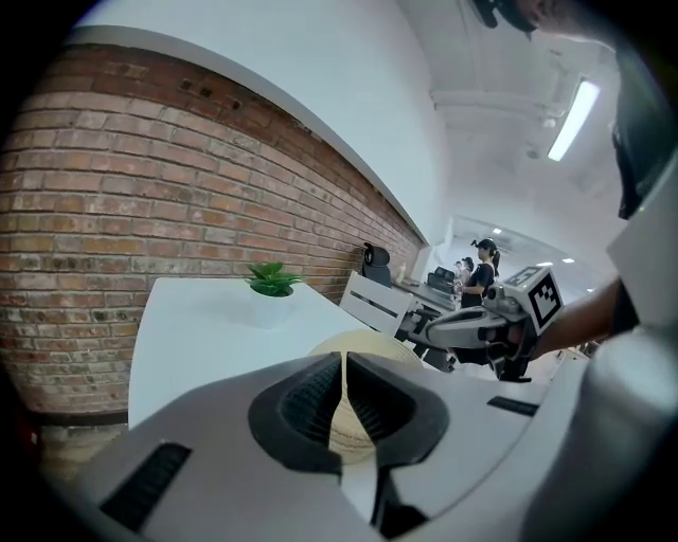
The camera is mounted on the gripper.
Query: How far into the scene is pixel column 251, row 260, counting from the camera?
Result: 24.6 inches
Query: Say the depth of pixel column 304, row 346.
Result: 14.0 inches
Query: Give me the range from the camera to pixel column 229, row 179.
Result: 17.7 inches
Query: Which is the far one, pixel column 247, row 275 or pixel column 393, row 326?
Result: Pixel column 393, row 326
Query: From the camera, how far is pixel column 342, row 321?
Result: 21.1 inches
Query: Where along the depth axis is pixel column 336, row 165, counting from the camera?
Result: 30.3 inches
